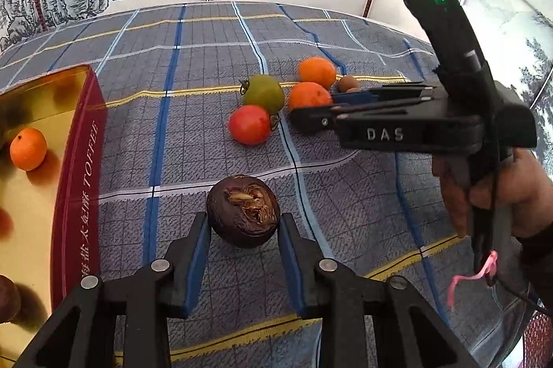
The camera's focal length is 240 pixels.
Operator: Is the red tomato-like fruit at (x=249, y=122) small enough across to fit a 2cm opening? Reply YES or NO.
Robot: NO
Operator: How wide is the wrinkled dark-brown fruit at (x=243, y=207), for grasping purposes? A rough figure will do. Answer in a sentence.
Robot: The true width of the wrinkled dark-brown fruit at (x=243, y=207) is 4cm.
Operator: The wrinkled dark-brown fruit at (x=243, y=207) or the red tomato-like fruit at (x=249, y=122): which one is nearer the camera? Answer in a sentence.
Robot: Of the wrinkled dark-brown fruit at (x=243, y=207) and the red tomato-like fruit at (x=249, y=122), the camera is closer to the wrinkled dark-brown fruit.
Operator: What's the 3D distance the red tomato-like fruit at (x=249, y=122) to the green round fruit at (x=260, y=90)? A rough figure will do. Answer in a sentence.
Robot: The real-world distance between the red tomato-like fruit at (x=249, y=122) and the green round fruit at (x=260, y=90) is approximately 3cm.
